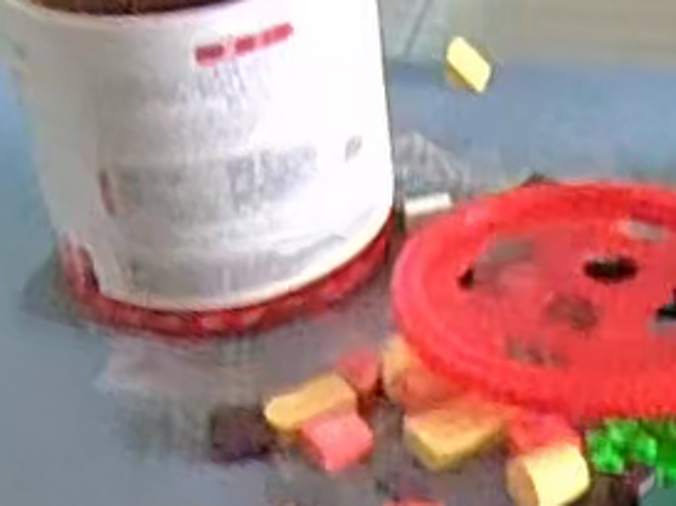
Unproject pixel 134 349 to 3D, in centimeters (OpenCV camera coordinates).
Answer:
(-12.0, 5.7, 87.6)

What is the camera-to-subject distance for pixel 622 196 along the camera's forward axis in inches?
35.98

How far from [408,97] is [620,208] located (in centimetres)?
26.4

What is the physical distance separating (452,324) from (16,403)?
0.253 metres

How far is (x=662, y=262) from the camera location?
868mm

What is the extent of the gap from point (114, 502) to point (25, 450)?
0.241 ft

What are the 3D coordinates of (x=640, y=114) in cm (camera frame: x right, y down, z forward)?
(22.1, -10.1, 109.6)

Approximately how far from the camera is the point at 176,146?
0.796 m

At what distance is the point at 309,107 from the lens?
81.7cm

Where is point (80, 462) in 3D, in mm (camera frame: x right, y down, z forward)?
(-139, 113, 796)

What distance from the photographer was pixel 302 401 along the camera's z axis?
2.619ft

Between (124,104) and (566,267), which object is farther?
(566,267)

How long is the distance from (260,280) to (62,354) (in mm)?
129

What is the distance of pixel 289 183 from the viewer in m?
0.830

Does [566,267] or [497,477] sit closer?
[497,477]

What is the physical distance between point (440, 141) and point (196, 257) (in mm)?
310

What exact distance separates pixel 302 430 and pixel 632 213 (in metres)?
0.254

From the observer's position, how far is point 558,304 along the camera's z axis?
82.9cm

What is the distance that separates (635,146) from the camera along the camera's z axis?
43.12 inches

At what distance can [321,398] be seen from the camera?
79.6 cm
